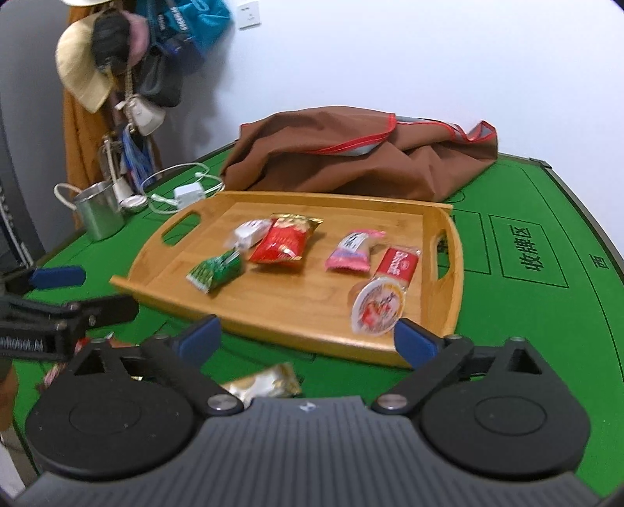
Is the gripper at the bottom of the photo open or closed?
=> It's open.
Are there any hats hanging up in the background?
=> Yes, there are hats hanging on the left.
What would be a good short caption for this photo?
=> Robot gripper facing a tray of snacks
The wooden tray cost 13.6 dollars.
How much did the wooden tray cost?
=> The wooden tray cost 13.6 dollars.
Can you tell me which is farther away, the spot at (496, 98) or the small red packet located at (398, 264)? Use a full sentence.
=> In terms of distance to the camera, between the spot at (496, 98) and the small red packet located at (398, 264) the larger belongs to the spot at (496, 98).
